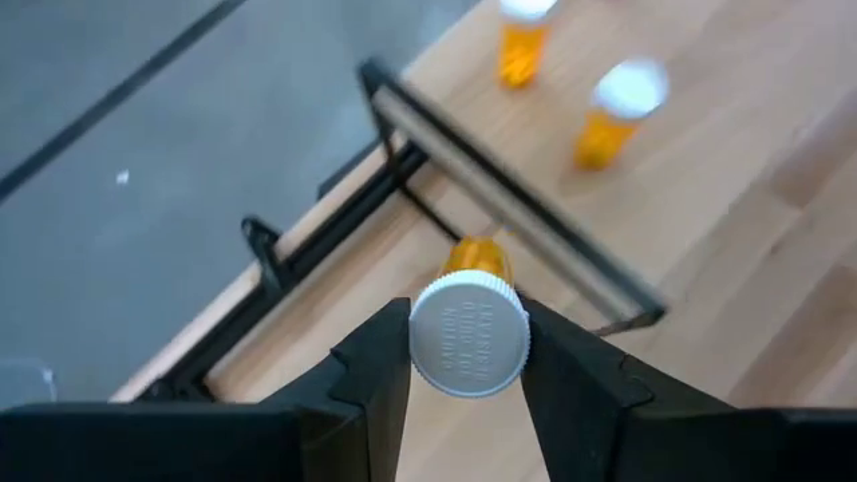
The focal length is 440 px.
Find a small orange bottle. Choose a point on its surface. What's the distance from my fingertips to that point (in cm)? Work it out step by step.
Where the fingertips would meet: at (472, 320), depth ≈ 11.0 cm
Small orange bottle: at (632, 91), depth ≈ 18.4 cm
Ahead = object depth - fingertip depth = 18.4 - 11.0 = 7.4 cm
Right of the fingertips ≈ 7.5 cm
Down from the fingertips ≈ -8.4 cm
Straight-line distance = √(ahead² + right² + down²) = √(7.4² + 7.5² + (-8.4)²) = 13.5 cm
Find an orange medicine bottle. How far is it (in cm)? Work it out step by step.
Pixel: (469, 327)
Edge pixels: (410, 317), (528, 317)
Size in pixels = 528 - 410 = 118 px
Actual size ≈ 2.4 cm
Distance from the camera = focal length × actual size / size in pixels = 440 × 2.4 / 118 = 8.9 cm
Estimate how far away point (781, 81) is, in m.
0.240
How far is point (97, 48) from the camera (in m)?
1.505
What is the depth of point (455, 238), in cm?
38.6
